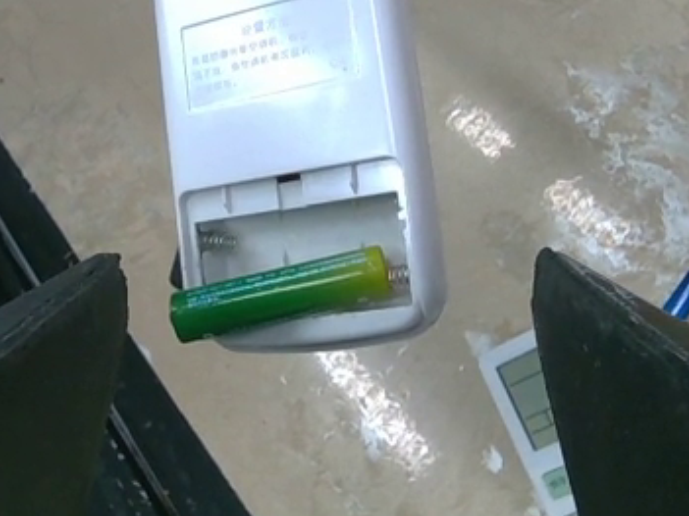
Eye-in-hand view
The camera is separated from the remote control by 0.152 meters.
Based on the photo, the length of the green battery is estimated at 0.044 meters.
